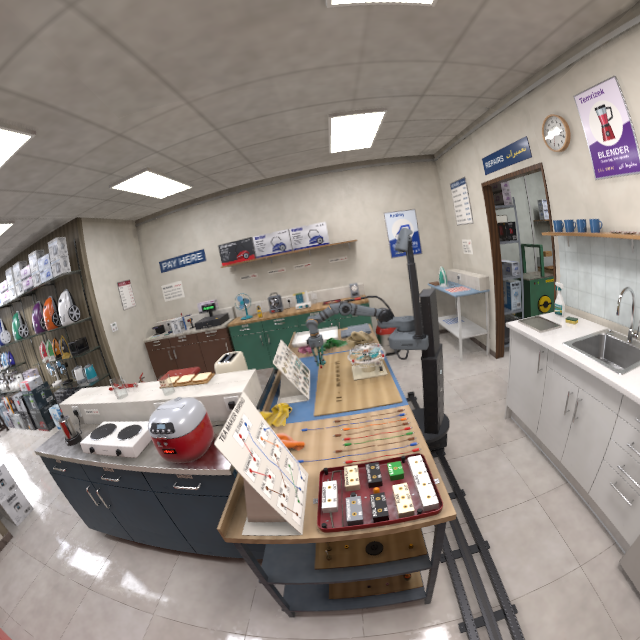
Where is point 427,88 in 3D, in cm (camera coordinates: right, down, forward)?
(88.6, -190.9, 183.3)

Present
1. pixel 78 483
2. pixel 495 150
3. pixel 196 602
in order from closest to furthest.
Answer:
pixel 196 602 → pixel 78 483 → pixel 495 150

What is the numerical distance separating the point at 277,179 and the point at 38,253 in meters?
3.727

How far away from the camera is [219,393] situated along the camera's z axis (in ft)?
4.859

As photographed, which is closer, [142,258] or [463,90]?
[463,90]

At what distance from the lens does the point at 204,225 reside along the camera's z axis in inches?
170.95

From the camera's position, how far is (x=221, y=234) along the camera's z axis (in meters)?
4.373

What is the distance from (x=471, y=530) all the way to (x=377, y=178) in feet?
14.364

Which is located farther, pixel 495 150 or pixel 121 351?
pixel 121 351

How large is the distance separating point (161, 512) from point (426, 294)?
80.53 inches

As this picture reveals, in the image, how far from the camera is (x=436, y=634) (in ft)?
2.452

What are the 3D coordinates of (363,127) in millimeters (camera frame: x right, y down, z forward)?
(447, -1977, 2609)

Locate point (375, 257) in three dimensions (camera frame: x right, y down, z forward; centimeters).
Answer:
(83.8, -94.3, 439.1)

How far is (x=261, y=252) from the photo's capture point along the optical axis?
13.478 feet

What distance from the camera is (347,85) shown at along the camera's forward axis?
1.756 m

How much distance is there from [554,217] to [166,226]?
5190 millimetres

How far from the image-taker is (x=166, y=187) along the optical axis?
3.151 meters

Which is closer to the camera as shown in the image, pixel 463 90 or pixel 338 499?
pixel 338 499

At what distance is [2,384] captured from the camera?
331.7 centimetres

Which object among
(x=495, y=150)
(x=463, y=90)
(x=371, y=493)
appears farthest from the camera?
(x=495, y=150)

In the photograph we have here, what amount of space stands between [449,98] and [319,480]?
3.022m

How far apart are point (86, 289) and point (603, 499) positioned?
541.4 centimetres

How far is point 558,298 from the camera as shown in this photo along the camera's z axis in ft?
6.033
